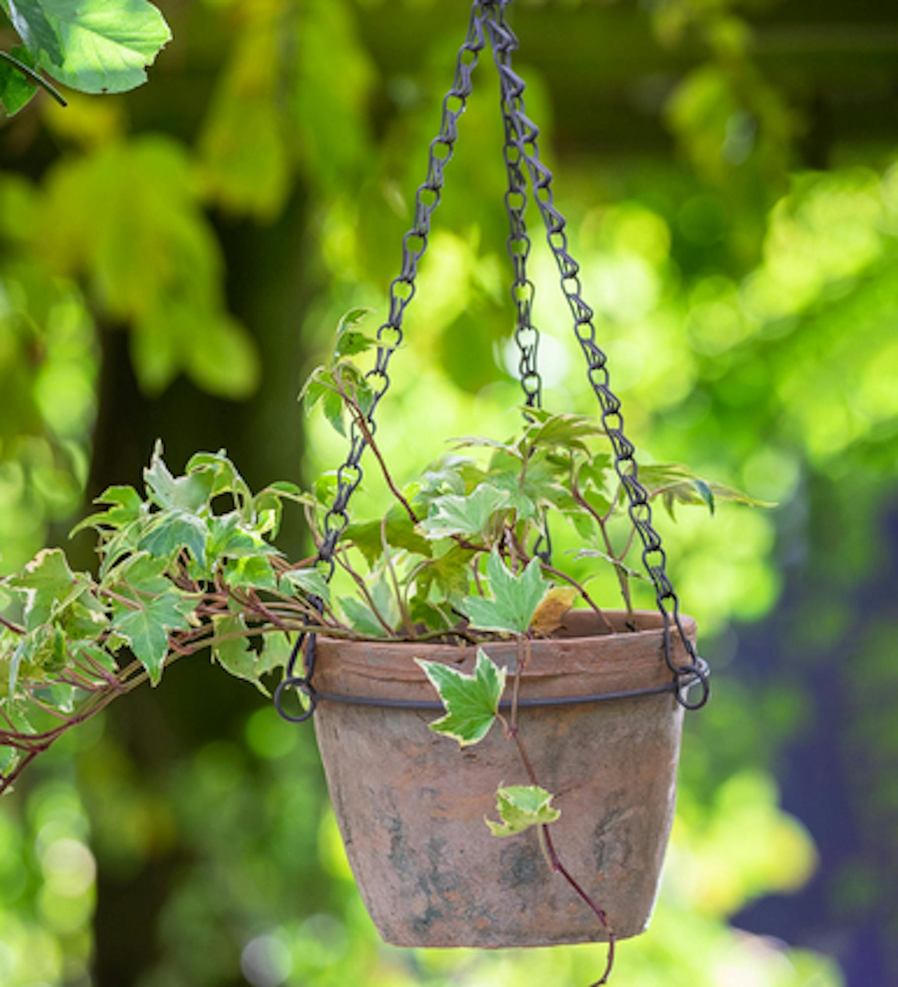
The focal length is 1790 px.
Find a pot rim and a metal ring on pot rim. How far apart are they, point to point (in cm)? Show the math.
Pot rim: pixel (548, 640), depth ≈ 90.5 cm
Metal ring on pot rim: pixel (437, 705), depth ≈ 91.4 cm
Gap in the image plane ≈ 6.5 cm
Depth gap = 91.4 - 90.5 = 0.9 cm
Straight-line distance = sqrt(gap in the image plane^2 + depth gap^2) = sqrt(6.5^2 + 0.9^2) = 6.6 cm
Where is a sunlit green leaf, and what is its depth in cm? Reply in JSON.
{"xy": [152, 627], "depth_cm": 90.0}
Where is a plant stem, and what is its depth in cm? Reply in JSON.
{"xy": [608, 544], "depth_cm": 99.7}
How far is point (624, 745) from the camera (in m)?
0.94
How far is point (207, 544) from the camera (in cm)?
92.2
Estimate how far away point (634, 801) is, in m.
0.95
